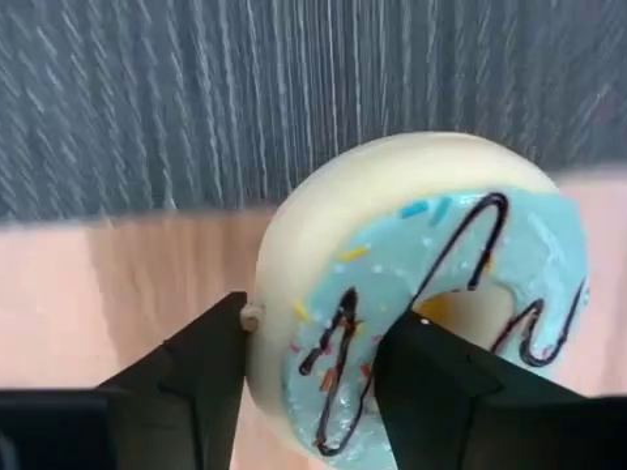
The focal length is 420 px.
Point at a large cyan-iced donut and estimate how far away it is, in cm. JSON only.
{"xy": [430, 216], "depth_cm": 8.0}
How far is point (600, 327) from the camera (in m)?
0.150
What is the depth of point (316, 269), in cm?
8.1
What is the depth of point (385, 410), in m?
0.089
